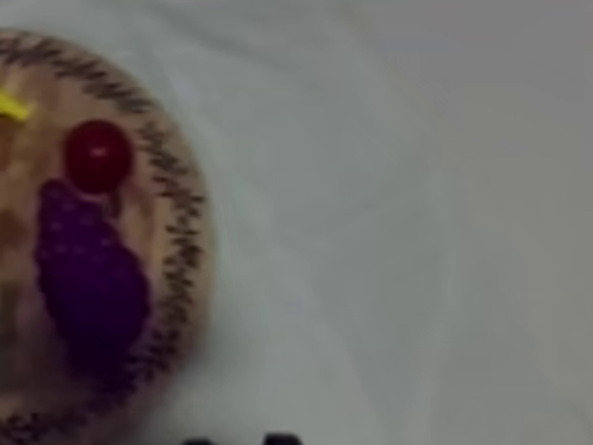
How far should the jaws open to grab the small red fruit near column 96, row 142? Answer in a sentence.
The span of the small red fruit near column 96, row 142 from edge to edge is 4.4 cm.
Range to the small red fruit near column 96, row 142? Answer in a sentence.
Seen from the camera, the small red fruit near column 96, row 142 lies at a depth of 44.1 cm.
